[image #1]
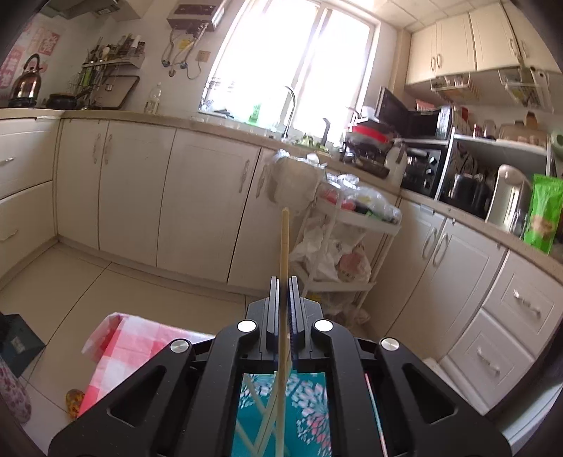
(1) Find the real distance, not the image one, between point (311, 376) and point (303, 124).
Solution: 154 centimetres
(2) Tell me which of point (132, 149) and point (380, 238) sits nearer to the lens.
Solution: Point (132, 149)
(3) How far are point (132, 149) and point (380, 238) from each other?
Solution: 122 centimetres
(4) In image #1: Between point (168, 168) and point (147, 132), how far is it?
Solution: 20 centimetres
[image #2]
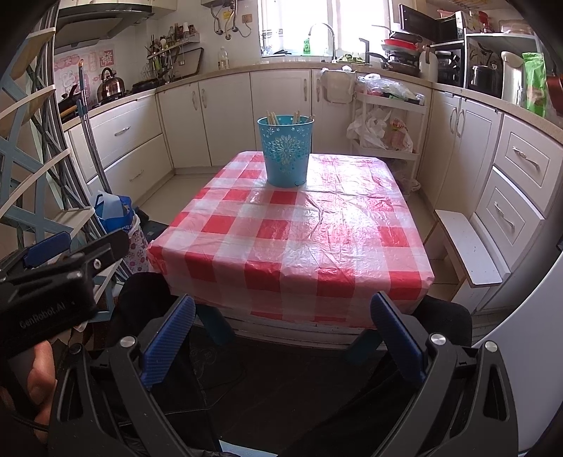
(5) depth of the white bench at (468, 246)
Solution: 55 centimetres
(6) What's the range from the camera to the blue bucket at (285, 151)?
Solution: 45 centimetres
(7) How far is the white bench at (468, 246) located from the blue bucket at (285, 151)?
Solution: 69 centimetres
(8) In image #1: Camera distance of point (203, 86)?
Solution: 115 centimetres
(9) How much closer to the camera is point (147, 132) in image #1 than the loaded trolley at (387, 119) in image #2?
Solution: 14 centimetres
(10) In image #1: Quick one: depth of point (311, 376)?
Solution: 16 centimetres
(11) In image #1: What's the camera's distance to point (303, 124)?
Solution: 142 centimetres
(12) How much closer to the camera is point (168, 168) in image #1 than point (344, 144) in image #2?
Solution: 44 centimetres
